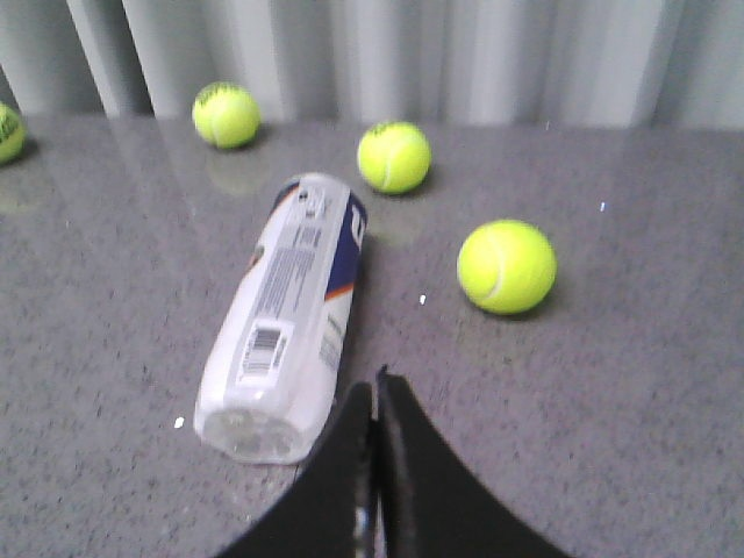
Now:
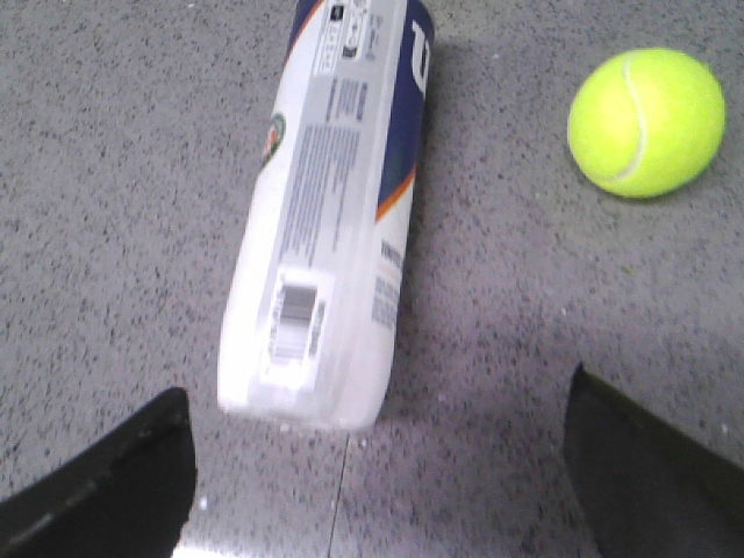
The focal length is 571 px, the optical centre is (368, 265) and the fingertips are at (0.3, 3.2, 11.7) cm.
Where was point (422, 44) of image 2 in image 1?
[358, 220]
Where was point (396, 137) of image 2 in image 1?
[340, 262]
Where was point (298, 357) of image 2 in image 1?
[265, 368]
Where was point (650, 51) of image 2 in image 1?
[503, 221]
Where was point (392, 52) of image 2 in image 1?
[338, 217]
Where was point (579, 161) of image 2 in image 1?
[465, 289]
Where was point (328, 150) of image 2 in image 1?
[293, 260]
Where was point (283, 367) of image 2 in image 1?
[253, 375]
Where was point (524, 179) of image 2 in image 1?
[433, 309]
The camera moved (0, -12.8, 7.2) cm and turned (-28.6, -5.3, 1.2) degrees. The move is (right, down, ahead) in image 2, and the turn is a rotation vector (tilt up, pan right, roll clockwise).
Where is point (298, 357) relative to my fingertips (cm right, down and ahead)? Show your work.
Same point in image 1: (265, 368)
Lens distortion: small
Corrected for the turn = (265, 368) rotated by (28.6, 5.3, -1.2) degrees = (316, 77)
Parallax in y = 77 − 357 = -280 px
Pixels from centre = 77 − 265 = -188 px
Depth = (focal length × move down − pixels from centre × move ahead) / parallax = (571 × (-12.8) − (-188) × 7.2) / (-280) = (-7308.8 − (-1353.6)) / (-280) = -5955.2 / (-280) = 21.3 cm
Right of the camera = (x − centre x) × depth / focal length = (298 − 368) × 21.3 / 571 = -2.6 cm
Down from the camera = (y − centre y) × depth / focal length = (357 − 265) × 21.3 / 571 = 3.4 cm
From the fingertips = (right, down, depth) − fingertips = (-2.6, 3.4, 21.3) − (0.3, 3.2, 11.7) = (-2.9, 0.2, 9.6) cm
Would the fingertips close on that exact spot? no
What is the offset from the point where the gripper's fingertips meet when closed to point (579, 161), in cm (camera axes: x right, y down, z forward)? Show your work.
Same point in image 1: (465, 289)
Lens distortion: small
Corrected for the turn = (465, 289) rotated by (28.6, 5.3, -1.2) degrees = (533, -22)
Parallax in y = -22 − 161 = -183 px
Pixels from centre = -22 − 265 = -287 px
Depth = (focal length × move down − pixels from centre × move ahead) / parallax = (571 × (-12.8) − (-287) × 7.2) / (-183) = (-7308.8 − (-2066.4)) / (-183) = -5242.4 / (-183) = 28.6 cm
Right of the camera = (x − centre x) × depth / focal length = (579 − 368) × 28.6 / 571 = 10.6 cm
Down from the camera = (y − centre y) × depth / focal length = (161 − 265) × 28.6 / 571 = -5.2 cm
From the fingertips = (right, down, depth) − fingertips = (10.6, -5.2, 28.6) − (0.3, 3.2, 11.7) = (10.3, -8.4, 16.9) cm
Would the fingertips close on that exact spot? no
